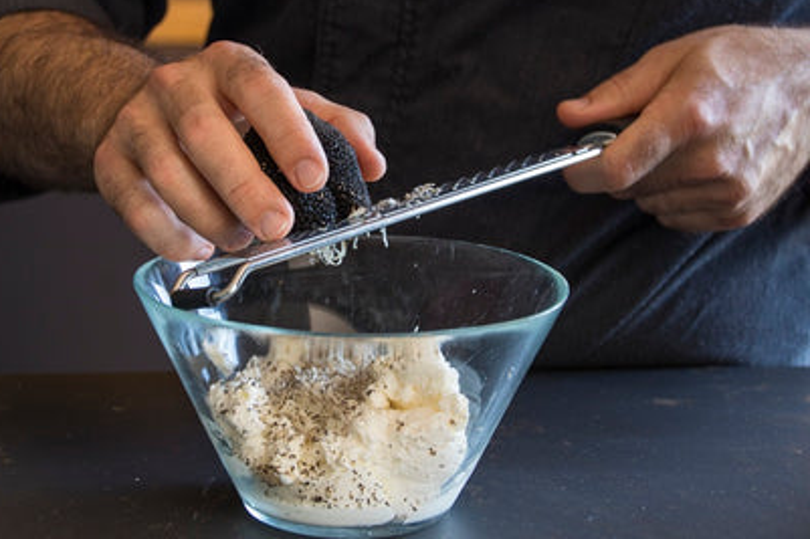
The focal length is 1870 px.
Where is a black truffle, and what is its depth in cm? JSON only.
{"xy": [336, 186], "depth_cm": 90.3}
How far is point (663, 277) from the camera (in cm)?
114.7
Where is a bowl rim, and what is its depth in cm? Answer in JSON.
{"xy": [445, 332], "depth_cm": 82.8}
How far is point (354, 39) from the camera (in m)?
1.175
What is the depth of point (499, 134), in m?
1.148
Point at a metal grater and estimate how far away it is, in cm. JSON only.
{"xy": [372, 219], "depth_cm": 87.4}
